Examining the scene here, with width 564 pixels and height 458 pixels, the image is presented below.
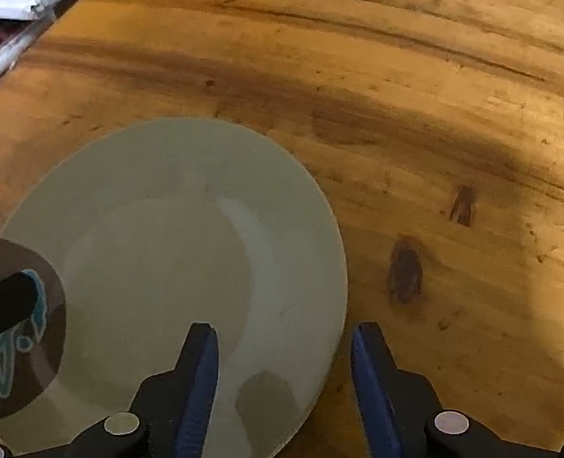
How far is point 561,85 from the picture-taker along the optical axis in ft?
0.646

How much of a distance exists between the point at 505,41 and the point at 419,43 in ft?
0.166

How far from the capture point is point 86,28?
301mm

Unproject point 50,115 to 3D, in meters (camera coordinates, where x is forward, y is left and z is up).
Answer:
(0.257, 0.147, 0.072)

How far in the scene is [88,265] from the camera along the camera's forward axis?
0.164 m

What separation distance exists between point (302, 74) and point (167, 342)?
15.2 centimetres

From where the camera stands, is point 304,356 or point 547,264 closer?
point 304,356

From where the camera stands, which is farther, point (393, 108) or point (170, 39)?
point (170, 39)

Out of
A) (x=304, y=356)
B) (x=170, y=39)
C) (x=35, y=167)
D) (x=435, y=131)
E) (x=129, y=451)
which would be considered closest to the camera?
(x=129, y=451)

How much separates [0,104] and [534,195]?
34.1 centimetres

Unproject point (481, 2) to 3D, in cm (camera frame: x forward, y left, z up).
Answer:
(23.7, -12.4, 13.9)

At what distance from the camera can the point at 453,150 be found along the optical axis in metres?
0.190

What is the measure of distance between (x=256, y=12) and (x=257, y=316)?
0.207 metres

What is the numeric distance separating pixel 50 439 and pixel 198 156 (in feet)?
0.379

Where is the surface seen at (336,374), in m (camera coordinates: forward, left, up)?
(0.155, -0.019, -0.052)

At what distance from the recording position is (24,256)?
16.6 centimetres

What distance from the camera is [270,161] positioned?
153 mm

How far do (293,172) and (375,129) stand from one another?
7.3 cm

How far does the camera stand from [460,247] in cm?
16.9

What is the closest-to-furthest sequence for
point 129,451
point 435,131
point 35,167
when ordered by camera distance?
1. point 129,451
2. point 435,131
3. point 35,167

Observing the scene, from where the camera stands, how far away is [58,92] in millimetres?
267

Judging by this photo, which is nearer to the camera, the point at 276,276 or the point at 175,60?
the point at 276,276

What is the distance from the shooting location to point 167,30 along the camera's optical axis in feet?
0.894
